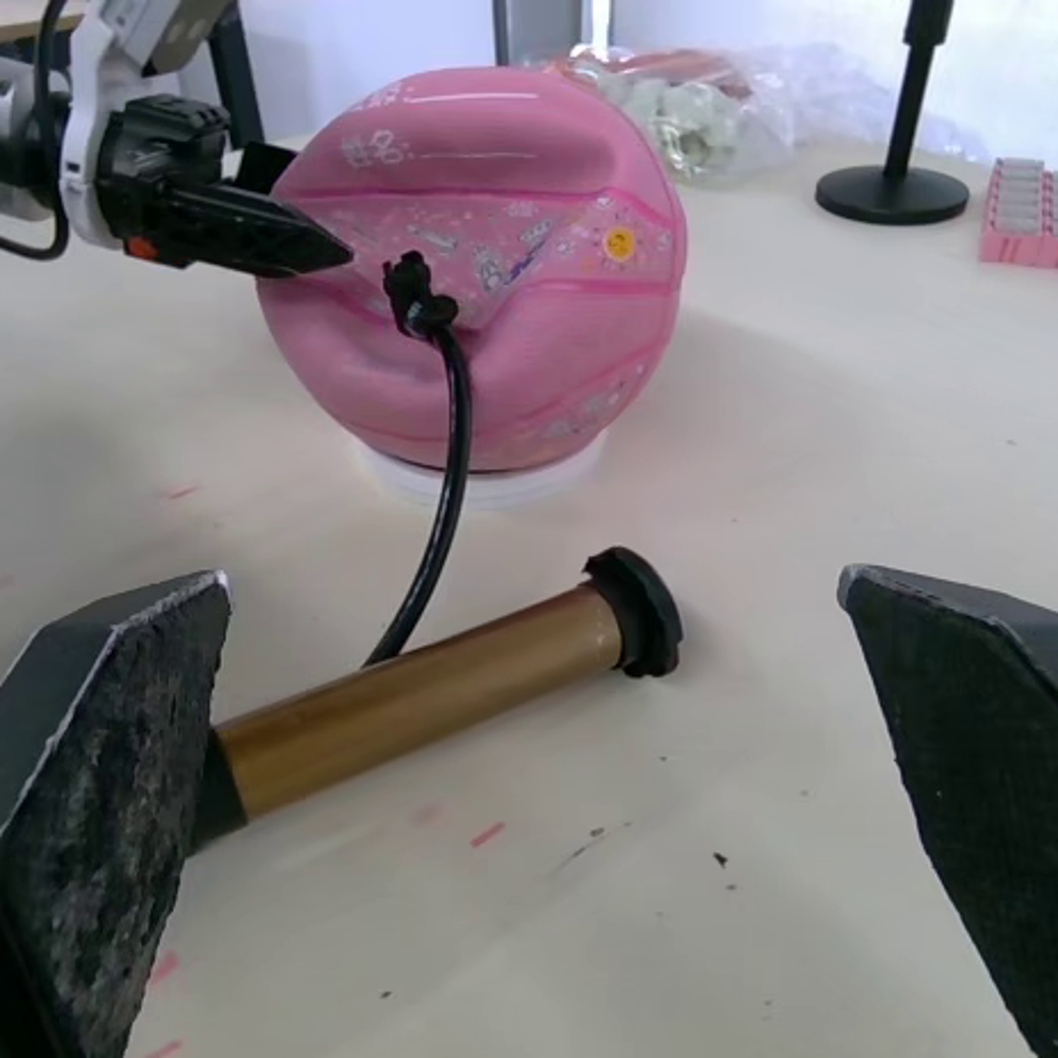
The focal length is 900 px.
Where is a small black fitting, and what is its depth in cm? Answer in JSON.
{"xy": [641, 603], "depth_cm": 28.5}
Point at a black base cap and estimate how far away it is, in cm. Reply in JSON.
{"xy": [865, 194], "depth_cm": 60.6}
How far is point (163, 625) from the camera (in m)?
0.082
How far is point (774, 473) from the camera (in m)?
0.388
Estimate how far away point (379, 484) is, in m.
0.404
